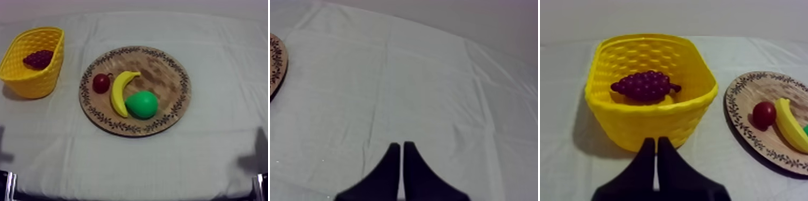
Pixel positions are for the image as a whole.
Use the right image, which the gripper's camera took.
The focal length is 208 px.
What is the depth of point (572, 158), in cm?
32.0
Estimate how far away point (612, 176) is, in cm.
29.8
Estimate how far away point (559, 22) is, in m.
0.606
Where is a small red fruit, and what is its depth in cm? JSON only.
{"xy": [764, 114], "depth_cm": 34.9}
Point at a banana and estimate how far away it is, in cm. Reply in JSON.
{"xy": [791, 126], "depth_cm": 32.8}
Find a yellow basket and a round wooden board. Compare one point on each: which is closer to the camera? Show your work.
Yellow basket: at (647, 120), depth ≈ 26.2 cm
Round wooden board: at (748, 131), depth ≈ 35.5 cm
Compare the depths: 26.2 < 35.5
Answer: yellow basket
